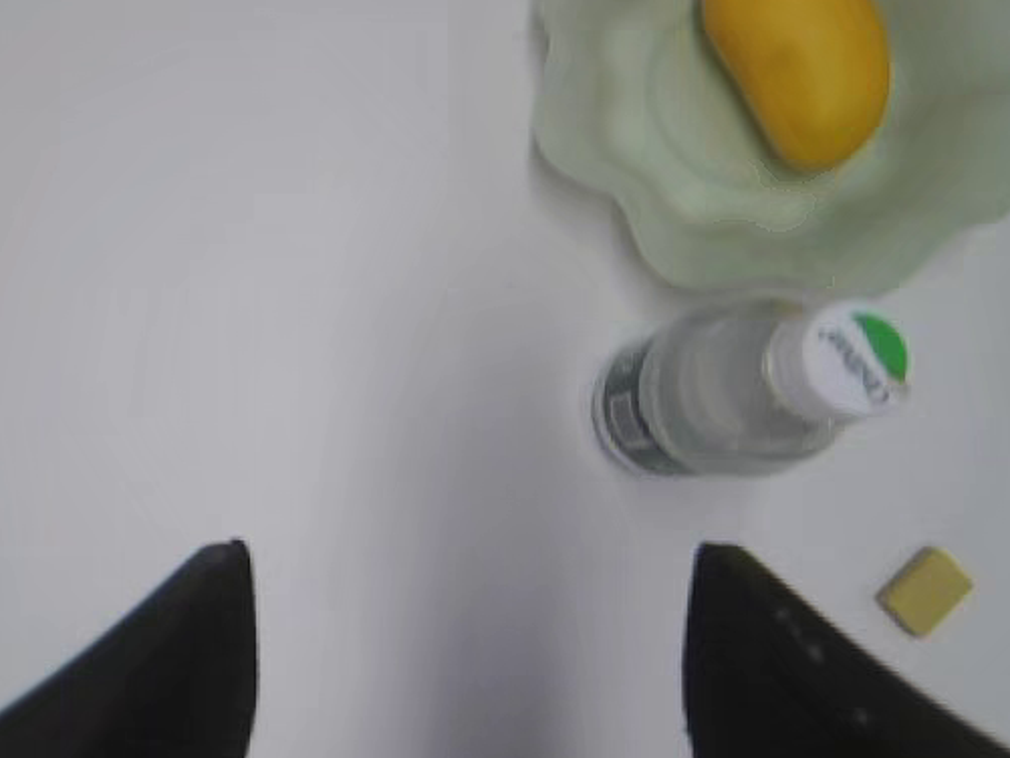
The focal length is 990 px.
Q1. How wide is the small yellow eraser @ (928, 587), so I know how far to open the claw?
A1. 3.4 centimetres, roughly.

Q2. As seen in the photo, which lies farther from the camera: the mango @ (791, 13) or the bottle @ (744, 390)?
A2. The mango.

